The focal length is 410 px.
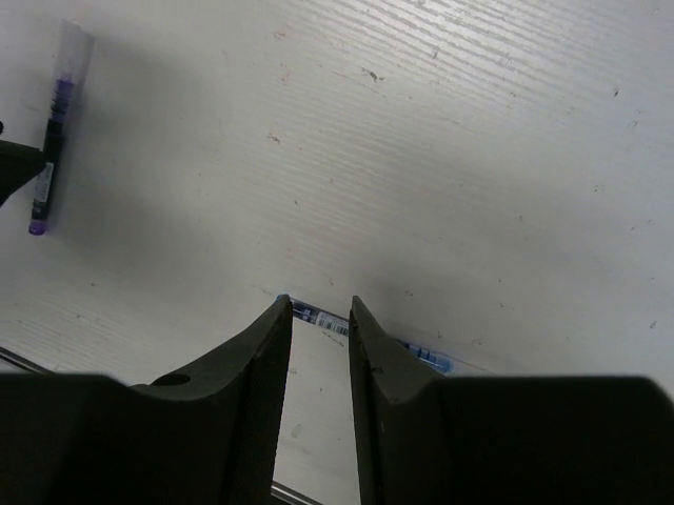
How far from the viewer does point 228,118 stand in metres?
0.227

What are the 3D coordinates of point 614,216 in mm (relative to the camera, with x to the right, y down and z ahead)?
(134, -21, 198)

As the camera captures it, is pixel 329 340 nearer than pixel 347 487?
Yes

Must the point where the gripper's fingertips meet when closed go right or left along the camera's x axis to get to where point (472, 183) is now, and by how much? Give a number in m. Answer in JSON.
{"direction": "right", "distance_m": 0.075}

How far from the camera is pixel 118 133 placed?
0.808 feet

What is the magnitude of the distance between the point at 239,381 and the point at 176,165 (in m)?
0.202

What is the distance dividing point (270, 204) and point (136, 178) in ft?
0.292

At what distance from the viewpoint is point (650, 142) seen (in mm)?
184

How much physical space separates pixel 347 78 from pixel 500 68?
0.072 meters

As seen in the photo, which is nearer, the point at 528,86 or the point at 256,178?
the point at 528,86

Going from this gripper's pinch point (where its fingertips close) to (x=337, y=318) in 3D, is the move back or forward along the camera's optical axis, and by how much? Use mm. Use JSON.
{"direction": "forward", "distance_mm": 99}

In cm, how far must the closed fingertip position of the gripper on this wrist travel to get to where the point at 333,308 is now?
10.4

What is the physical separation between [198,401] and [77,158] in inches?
10.48

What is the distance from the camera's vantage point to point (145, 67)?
0.749ft

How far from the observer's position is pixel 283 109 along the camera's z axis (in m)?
0.218

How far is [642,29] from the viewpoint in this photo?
6.73 inches

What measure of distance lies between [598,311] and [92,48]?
314 millimetres

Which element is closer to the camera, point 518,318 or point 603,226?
point 603,226

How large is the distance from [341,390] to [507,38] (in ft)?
0.719

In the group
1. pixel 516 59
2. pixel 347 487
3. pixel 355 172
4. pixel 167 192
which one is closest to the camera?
pixel 516 59

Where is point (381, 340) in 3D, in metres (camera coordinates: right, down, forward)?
(0.011, 0.020, 0.103)

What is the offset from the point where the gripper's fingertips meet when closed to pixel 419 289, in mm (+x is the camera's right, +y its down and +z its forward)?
(53, 1, 85)

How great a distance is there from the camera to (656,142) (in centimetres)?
18.3

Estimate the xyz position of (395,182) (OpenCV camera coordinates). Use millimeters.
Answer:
(31, -40, 217)

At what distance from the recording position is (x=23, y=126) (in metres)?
0.261

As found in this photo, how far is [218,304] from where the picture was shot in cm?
27.2

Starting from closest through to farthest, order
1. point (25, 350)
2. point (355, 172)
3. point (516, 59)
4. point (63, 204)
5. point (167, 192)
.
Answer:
point (516, 59) → point (355, 172) → point (167, 192) → point (63, 204) → point (25, 350)
